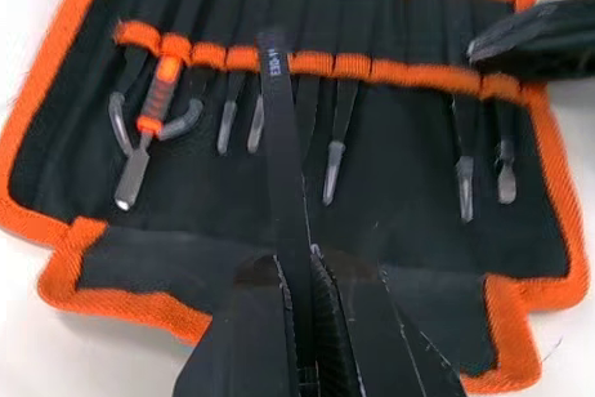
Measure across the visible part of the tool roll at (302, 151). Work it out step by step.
True size ≈ 22.4 cm
Edge pixels: (19, 101), (575, 201)
Apparent size = √((575 - 19)² + (201 - 101)²) = 565 px
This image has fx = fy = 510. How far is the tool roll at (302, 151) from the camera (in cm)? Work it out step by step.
Depth = focal length · true size / apparent size = 510 · 22.4 / 565 = 20.2 cm
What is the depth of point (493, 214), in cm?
19.0
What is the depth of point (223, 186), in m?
0.196
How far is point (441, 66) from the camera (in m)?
0.219
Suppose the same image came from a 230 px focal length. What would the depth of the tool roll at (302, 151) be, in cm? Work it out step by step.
Depth = focal length · true size / apparent size = 230 · 22.4 / 565 = 9.1 cm
